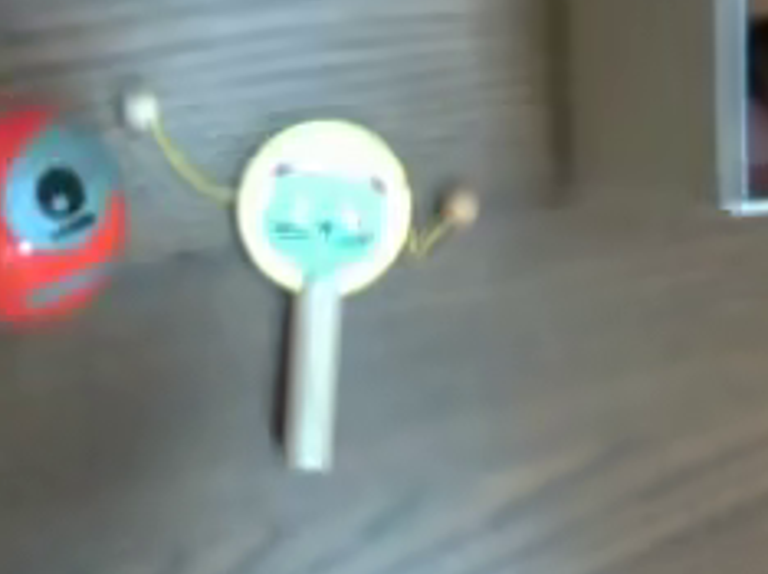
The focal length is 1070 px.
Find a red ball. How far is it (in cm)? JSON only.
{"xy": [4, 198], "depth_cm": 24.8}
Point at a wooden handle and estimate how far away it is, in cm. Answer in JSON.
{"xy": [316, 303], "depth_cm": 31.7}
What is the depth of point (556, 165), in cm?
33.6
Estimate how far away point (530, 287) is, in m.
0.34
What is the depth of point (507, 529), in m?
0.36
